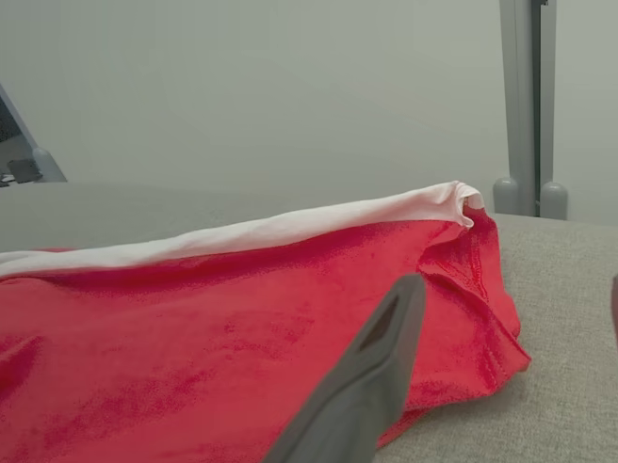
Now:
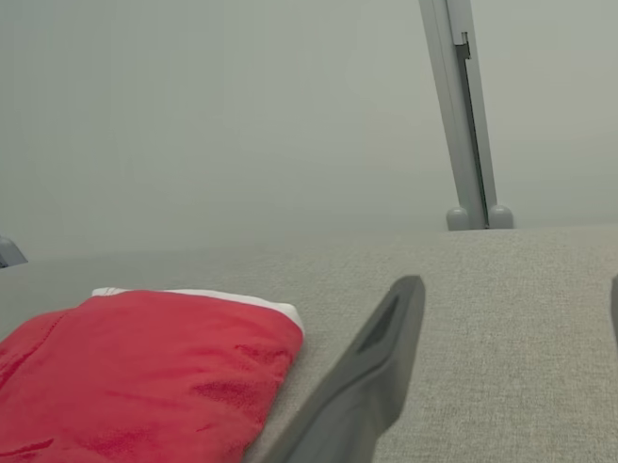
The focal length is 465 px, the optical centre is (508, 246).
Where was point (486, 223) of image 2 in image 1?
[537, 200]
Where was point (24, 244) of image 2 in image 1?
[60, 156]
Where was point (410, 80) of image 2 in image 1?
[472, 23]
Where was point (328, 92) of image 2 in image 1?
[379, 28]
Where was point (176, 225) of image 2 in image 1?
[210, 157]
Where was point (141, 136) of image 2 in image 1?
[179, 58]
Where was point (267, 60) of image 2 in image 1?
out of view
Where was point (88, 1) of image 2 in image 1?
out of view
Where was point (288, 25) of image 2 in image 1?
out of view
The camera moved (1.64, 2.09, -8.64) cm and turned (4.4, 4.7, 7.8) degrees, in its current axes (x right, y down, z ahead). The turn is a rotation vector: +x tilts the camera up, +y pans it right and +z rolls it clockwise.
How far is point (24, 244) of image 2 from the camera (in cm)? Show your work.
Match in image 1: (60, 156)
Lens distortion: too large to triangulate
Depth: about 92.6 cm
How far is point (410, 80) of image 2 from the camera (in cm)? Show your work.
Match in image 1: (472, 23)
Lens distortion: small
Without the rotation = (472, 23) rotated by (-4.4, -4.7, -7.8) degrees = (408, 72)
Parallax in y = 72 - 80 = -8 px, too small to triangulate
Depth: about 67.6 cm
